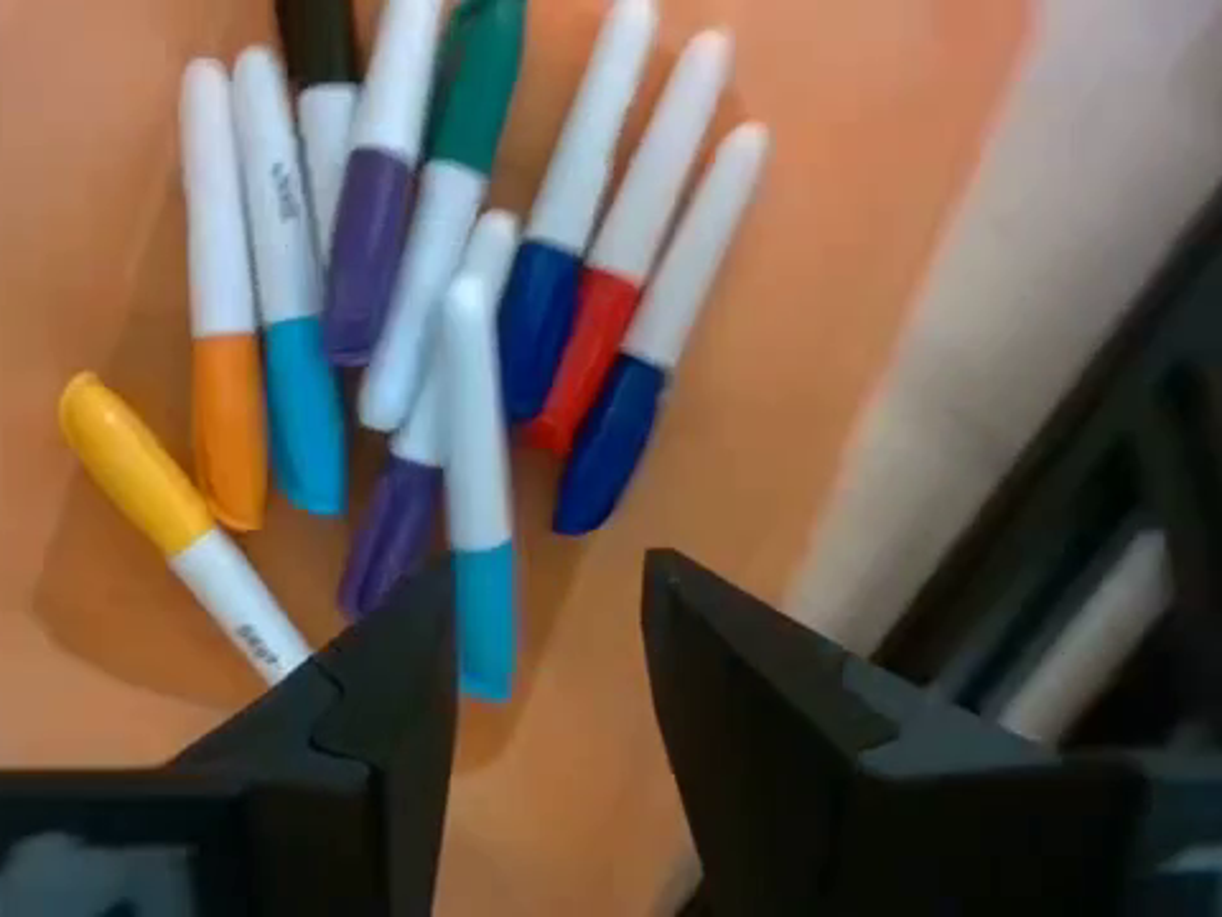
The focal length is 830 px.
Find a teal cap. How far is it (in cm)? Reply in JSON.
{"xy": [482, 47], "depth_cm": 14.8}
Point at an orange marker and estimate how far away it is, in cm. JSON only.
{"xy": [227, 393], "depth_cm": 15.7}
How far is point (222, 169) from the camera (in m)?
0.155
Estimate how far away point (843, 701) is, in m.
0.067
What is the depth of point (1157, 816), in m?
0.036
